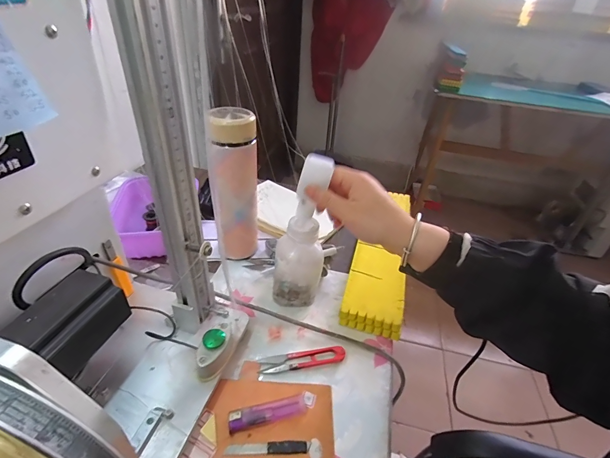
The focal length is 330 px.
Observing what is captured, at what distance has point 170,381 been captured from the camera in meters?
0.343

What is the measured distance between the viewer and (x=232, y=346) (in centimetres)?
37.9

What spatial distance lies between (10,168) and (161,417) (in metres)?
0.244

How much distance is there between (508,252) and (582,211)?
1.889 m

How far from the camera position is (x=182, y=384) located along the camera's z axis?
0.342 meters

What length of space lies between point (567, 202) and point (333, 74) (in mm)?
1410

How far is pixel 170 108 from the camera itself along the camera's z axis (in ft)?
0.854

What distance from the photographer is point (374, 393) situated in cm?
36.7

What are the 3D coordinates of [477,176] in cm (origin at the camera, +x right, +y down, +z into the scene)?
(103.8, -31.4, 198.3)

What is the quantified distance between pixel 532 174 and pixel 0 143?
2.094 meters

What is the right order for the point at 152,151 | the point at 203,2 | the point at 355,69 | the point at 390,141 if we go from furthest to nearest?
1. the point at 390,141
2. the point at 355,69
3. the point at 203,2
4. the point at 152,151

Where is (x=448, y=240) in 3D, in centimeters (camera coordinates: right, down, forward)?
(14.6, 1.2, 33.6)

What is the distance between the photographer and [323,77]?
5.577ft

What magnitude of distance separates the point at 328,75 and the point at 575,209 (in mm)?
1486

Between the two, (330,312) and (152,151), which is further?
(330,312)

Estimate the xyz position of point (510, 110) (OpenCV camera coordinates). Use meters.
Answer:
(0.824, -0.477, 1.326)

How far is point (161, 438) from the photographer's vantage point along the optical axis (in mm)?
299

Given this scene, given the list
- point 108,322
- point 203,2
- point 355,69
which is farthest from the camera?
point 355,69

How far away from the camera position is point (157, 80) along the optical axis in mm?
245

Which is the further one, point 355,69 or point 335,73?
point 355,69

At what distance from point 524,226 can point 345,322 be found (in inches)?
78.78

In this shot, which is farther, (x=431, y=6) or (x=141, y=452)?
(x=431, y=6)

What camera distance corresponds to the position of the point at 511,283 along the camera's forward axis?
12.01 inches
